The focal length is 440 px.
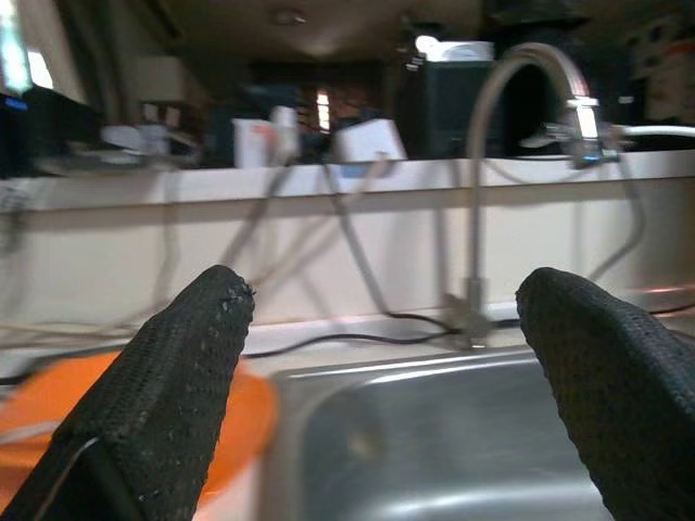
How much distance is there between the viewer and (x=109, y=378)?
0.212 ft

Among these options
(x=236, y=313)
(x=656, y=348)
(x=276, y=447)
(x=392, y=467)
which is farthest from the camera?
(x=392, y=467)

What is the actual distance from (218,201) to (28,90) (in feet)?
0.833

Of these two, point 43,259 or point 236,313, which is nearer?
point 236,313

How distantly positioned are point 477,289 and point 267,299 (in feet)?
0.854

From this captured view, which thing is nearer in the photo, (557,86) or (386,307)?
(557,86)

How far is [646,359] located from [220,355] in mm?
71

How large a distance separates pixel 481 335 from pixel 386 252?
15.7 centimetres

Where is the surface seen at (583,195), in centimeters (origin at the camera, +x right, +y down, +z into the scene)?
(31.5, -9.7, 59.0)

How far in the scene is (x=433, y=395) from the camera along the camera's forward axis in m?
0.497

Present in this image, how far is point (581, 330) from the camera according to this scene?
80 mm

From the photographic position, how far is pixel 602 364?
74mm

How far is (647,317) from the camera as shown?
7.4 cm

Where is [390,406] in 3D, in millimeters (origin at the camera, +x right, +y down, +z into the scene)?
(44, 152, 485)

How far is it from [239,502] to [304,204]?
1.089 ft

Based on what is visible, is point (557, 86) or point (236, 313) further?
point (557, 86)

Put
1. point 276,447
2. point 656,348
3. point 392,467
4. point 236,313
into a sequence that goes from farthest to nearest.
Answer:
point 392,467, point 276,447, point 236,313, point 656,348

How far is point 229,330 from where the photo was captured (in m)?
0.088

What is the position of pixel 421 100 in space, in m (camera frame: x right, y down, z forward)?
(0.095, -0.222, 0.581)

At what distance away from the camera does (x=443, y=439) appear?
0.507m

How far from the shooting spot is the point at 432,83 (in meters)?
0.571

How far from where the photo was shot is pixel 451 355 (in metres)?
0.521
